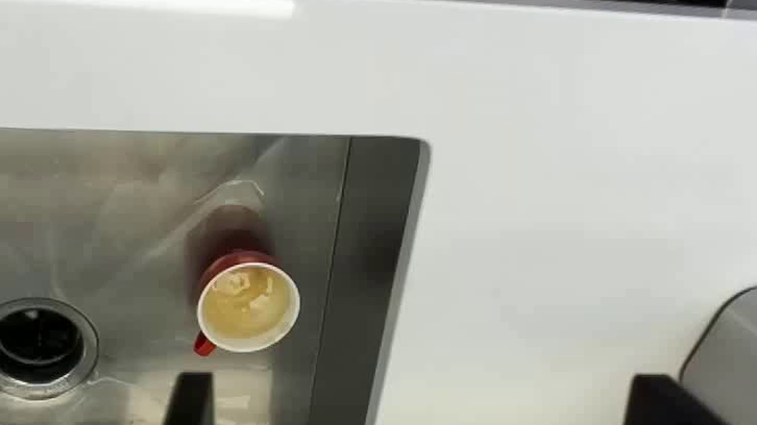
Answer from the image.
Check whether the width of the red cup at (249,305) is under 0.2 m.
yes
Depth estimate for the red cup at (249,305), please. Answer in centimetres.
71.6 cm
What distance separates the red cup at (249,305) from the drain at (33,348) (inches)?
8.3 in
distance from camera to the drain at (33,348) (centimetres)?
72.8 cm
